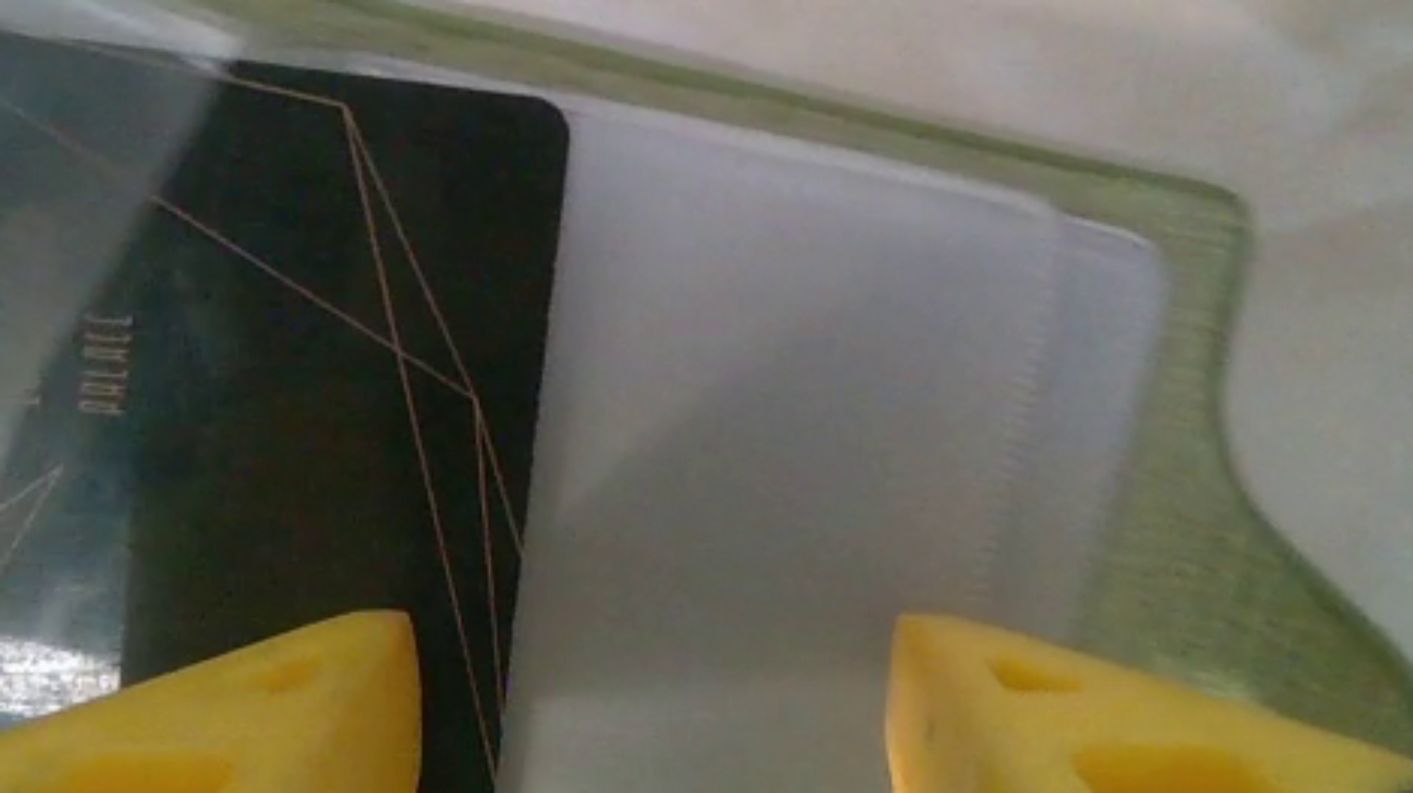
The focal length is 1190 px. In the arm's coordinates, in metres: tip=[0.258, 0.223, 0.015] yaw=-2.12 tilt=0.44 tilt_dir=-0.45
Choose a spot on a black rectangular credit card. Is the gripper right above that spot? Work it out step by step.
Black rectangular credit card: at (257, 366)
Spot straight below the gripper: (662, 646)
Offset right in the picture ≈ -0.034 m
Offset up in the picture ≈ 0.024 m
Picture right, in the arm's axes = (cos(yaw), sin(yaw)) = (cos(-2.12), sin(-2.12)) = (-0.522, -0.853)
Picture up, in the arm's axes = (-sin(yaw), cos(yaw)) = (0.853, -0.522)
Move = offset right * picture right + offset up * picture up = -0.034 * (-0.522, -0.853) + 0.024 * (0.853, -0.522) = (0.038, 0.016) m
New position = tip + move = (0.258, 0.223) + (0.038, 0.016) = (0.296, 0.239) m
Distance to move = sqrt(0.038^2 + 0.016^2) = 0.041 m
Lined up (within 0.02 m)? 0.041 >= 0.02, so no
